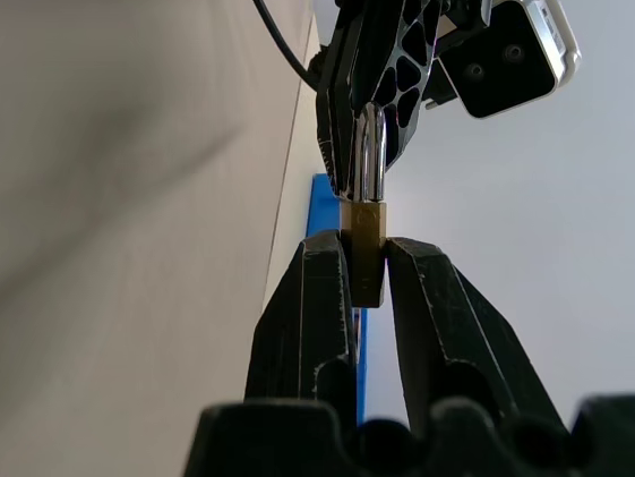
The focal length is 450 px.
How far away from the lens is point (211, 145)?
0.826ft

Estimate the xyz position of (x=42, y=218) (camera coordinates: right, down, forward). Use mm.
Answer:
(-85, -6, 140)

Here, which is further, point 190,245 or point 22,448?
point 190,245

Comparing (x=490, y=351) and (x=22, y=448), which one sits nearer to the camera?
(x=490, y=351)

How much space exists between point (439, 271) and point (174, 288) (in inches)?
6.68

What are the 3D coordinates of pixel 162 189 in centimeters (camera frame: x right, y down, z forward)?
(-7.0, -2.2, 20.4)

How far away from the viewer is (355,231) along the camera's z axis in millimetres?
104

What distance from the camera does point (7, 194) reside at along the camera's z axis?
12.7 cm

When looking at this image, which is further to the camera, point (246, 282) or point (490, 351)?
point (246, 282)

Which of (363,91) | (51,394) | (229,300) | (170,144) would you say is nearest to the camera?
(363,91)

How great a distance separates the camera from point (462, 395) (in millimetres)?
63

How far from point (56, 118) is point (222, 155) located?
0.133 meters

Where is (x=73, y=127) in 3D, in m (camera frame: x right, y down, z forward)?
(-0.081, -0.037, 0.148)

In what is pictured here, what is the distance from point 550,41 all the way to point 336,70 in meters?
0.094

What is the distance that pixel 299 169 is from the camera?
0.488 m

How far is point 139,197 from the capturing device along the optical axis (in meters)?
0.187

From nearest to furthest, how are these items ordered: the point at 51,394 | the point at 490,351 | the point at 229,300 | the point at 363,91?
1. the point at 490,351
2. the point at 363,91
3. the point at 51,394
4. the point at 229,300

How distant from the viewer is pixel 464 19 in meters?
0.133

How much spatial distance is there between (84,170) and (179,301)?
0.089m

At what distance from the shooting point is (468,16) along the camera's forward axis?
0.433ft

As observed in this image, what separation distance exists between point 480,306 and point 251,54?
0.295m

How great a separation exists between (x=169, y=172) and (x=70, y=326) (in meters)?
0.083

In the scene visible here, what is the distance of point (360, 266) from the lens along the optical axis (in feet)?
0.339
